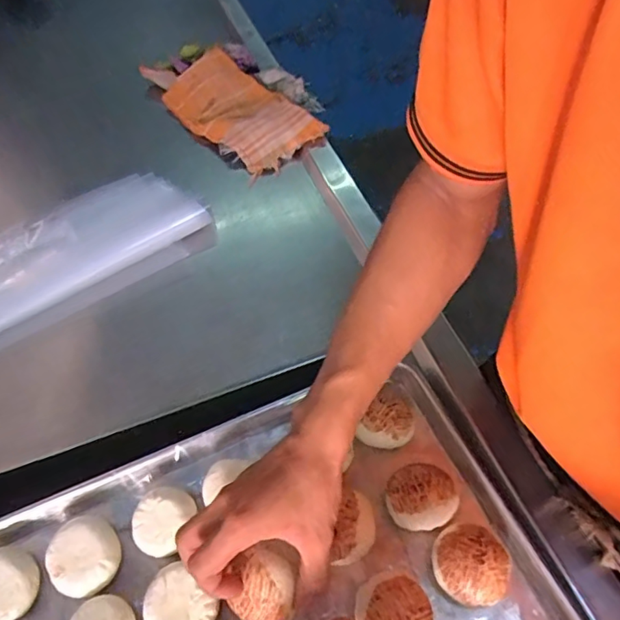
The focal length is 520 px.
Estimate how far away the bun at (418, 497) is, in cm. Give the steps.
Edge pixels: (384, 497), (459, 497)
Actual span ≈ 6.5 cm
Span in the image = 459 − 384 = 75 px
Depth = focal length × actual span / span in the image = 520 × 6.5 / 75 = 45.1 cm
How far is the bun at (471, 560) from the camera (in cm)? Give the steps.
Edge pixels: (472, 523), (472, 607)
Actual span ≈ 6.8 cm
Span in the image = 607 − 523 = 84 px
Depth = focal length × actual span / span in the image = 520 × 6.8 / 84 = 42.1 cm
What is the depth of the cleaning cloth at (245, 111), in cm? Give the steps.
Edge pixels: (186, 46), (296, 157)
Actual span ≈ 24.6 cm
Span in the image = √((296 − 186)² + (157 − 46)²) = 156 px
Depth = focal length × actual span / span in the image = 520 × 24.6 / 156 = 82.0 cm
